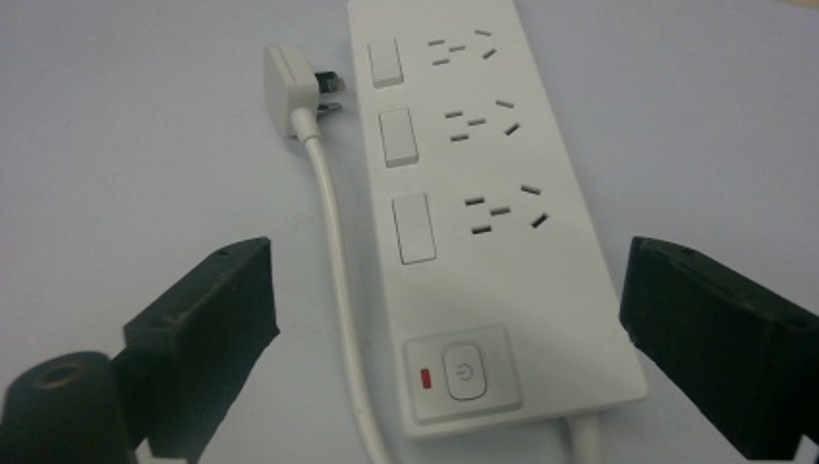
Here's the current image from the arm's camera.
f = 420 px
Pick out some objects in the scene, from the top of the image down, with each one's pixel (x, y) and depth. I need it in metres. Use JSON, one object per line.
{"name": "white power plug", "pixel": [292, 91], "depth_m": 0.193}
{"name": "white power strip", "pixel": [501, 302], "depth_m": 0.154}

